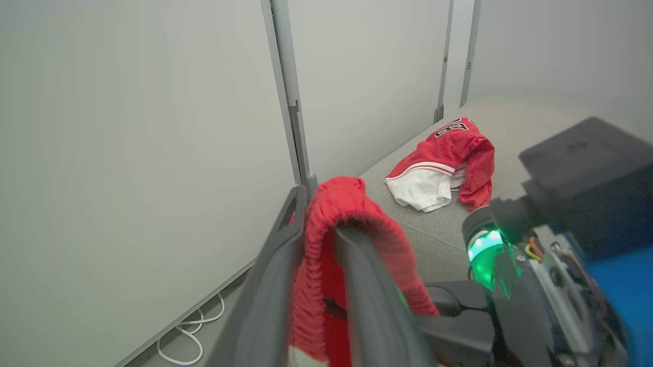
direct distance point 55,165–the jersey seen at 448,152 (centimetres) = 69
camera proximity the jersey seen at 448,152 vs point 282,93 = jersey seen at 448,152
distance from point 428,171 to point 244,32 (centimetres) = 51
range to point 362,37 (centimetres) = 84
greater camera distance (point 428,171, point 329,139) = point 329,139
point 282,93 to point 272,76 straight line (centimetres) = 6
